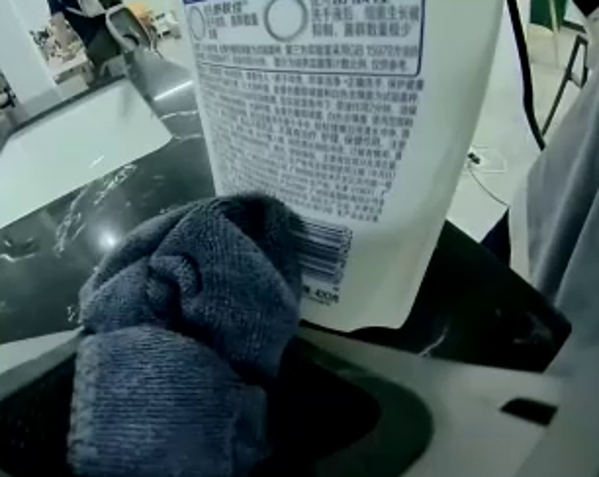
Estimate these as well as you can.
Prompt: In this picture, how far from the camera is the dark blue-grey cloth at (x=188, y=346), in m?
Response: The camera is 0.066 metres from the dark blue-grey cloth at (x=188, y=346).

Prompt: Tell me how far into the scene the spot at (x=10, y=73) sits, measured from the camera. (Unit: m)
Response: About 0.970 metres.

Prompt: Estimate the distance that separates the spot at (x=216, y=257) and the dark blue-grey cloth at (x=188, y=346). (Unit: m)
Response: About 0.023 metres, straight-line.

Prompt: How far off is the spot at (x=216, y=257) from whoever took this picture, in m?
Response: Roughly 0.073 metres from the viewpoint.

